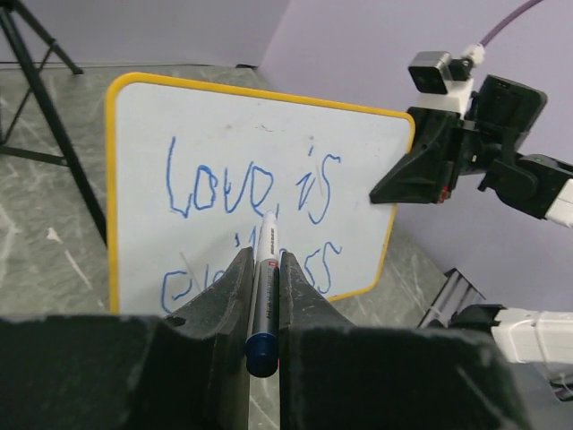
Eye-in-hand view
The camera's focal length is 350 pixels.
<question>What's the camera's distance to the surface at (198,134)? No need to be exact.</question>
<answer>25 centimetres</answer>
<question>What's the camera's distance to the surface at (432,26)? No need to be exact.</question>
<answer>66 centimetres</answer>
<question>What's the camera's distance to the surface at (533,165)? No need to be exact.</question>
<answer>39 centimetres</answer>
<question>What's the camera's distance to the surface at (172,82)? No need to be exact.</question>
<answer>23 centimetres</answer>
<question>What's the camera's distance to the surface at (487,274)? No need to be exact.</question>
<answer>75 centimetres</answer>
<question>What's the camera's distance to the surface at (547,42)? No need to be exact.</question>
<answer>57 centimetres</answer>
